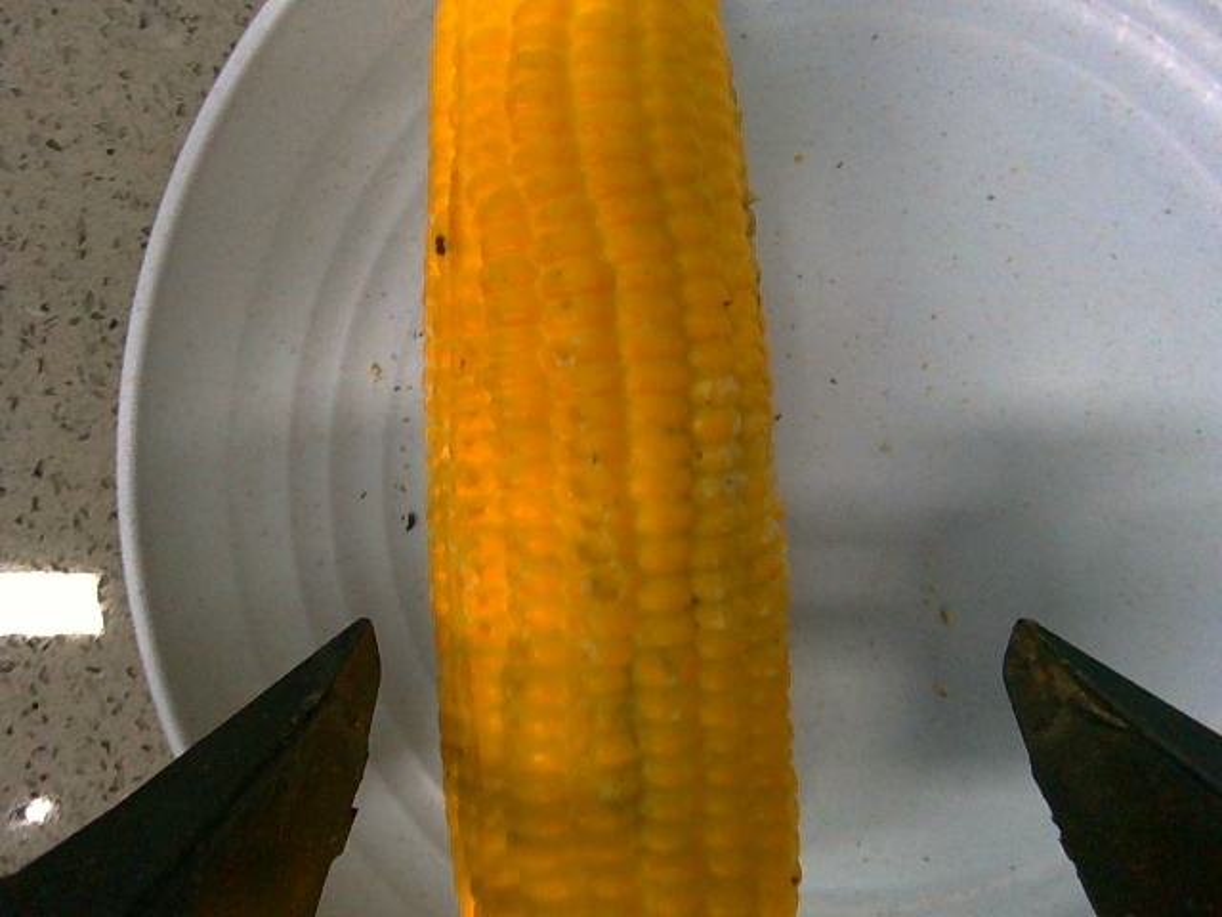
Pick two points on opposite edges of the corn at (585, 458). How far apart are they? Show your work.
Actual size: about 4.3 cm
Opposite edges: (429, 465), (773, 450)
Apparent size = sqrt((773 - 429)^2 + (465 - 450)^2) = 344 px
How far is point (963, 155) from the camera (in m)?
0.127
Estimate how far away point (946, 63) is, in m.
0.125
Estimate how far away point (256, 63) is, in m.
0.104
